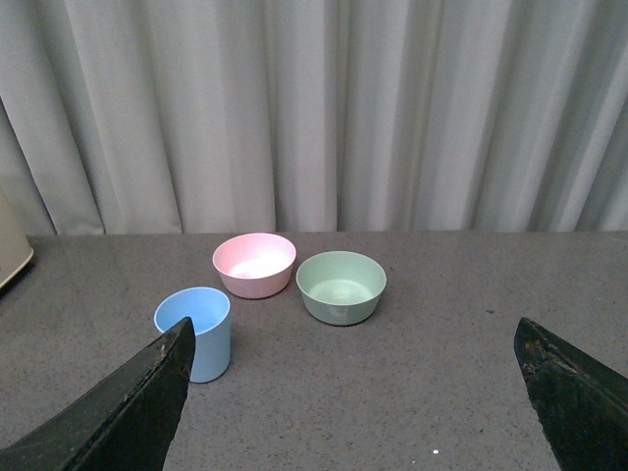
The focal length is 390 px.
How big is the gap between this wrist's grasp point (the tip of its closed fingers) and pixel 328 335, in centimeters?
39.9

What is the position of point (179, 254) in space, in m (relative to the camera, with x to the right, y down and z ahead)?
(-0.227, 0.024, 0.653)

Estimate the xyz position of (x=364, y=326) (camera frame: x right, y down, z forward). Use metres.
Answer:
(0.064, 0.110, 0.501)

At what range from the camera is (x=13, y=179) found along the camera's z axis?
25.27 inches

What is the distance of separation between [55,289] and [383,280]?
0.475m

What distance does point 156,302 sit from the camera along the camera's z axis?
0.544 meters

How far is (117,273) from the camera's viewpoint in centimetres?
60.6

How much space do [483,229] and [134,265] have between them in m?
0.641

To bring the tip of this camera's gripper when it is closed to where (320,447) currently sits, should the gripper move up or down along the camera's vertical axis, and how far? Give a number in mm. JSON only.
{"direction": "down", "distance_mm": 170}

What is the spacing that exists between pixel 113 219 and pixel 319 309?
1.452 ft

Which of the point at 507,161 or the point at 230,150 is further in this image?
the point at 507,161

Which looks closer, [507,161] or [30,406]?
[30,406]

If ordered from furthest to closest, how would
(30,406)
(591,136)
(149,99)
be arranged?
1. (591,136)
2. (149,99)
3. (30,406)

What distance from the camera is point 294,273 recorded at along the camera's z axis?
603 mm

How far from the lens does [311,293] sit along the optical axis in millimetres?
546

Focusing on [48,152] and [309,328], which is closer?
[309,328]

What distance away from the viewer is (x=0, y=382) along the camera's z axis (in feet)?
1.403

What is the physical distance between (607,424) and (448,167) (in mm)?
661

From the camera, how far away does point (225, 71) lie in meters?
0.563

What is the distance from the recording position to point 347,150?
680 millimetres

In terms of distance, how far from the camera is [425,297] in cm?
55.2

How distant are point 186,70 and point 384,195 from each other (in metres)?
0.376

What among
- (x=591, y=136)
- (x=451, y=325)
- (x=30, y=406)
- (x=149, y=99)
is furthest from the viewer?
(x=591, y=136)

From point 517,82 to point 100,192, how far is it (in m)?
0.723

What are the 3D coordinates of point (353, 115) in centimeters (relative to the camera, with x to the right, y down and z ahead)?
(6.5, -20.8, 65.0)

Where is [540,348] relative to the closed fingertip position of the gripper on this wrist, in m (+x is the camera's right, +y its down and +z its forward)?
(0.044, 0.003, -0.011)

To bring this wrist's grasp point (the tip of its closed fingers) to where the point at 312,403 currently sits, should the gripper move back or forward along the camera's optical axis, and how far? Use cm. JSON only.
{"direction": "forward", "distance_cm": 30.1}
